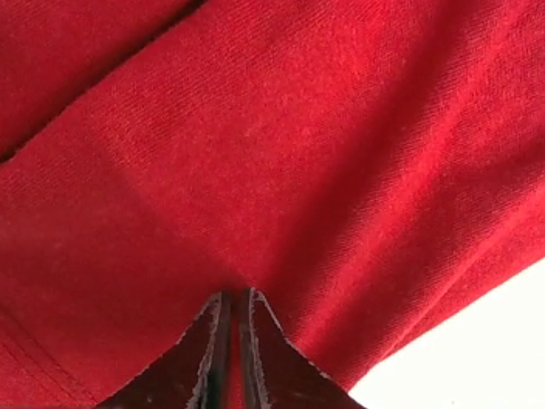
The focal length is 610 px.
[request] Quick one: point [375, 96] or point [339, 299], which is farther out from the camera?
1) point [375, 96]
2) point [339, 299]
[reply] 2
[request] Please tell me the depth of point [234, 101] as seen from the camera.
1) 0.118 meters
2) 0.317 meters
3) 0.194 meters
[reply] 1
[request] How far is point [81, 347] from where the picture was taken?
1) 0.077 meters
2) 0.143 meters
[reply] 2
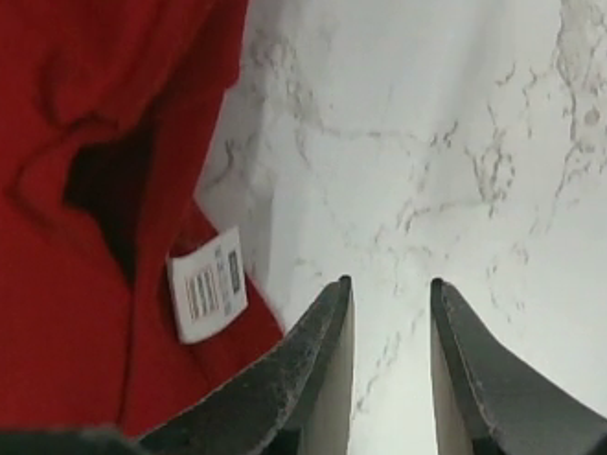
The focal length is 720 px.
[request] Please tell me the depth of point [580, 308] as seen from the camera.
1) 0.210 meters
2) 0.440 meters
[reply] 1
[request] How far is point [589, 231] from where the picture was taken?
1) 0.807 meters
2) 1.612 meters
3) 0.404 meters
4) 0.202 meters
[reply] 4
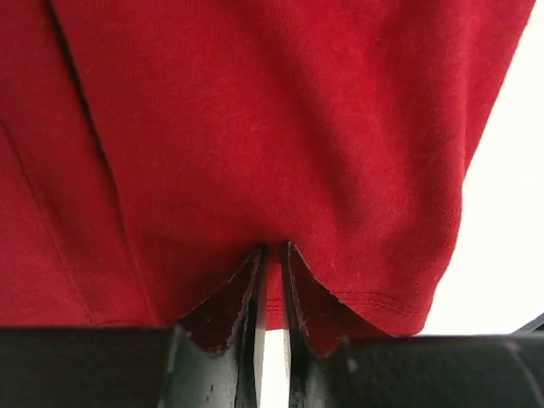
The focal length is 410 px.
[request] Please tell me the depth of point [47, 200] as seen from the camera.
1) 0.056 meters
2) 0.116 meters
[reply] 2
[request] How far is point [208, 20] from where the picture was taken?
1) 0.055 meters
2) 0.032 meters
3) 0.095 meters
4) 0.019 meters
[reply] 3
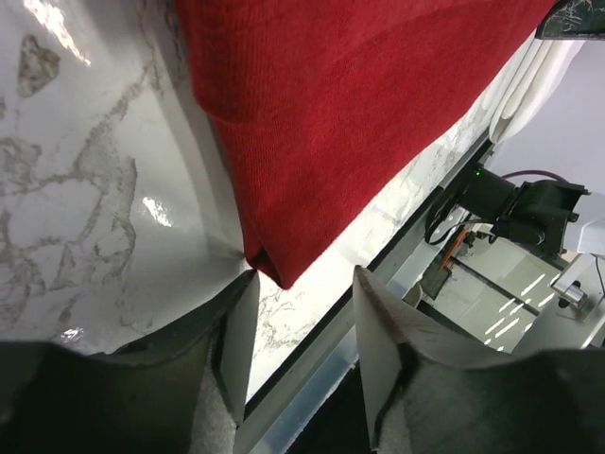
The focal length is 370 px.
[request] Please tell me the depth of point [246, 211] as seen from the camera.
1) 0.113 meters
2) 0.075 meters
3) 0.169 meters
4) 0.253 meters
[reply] 1
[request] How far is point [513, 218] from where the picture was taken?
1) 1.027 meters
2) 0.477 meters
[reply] 2
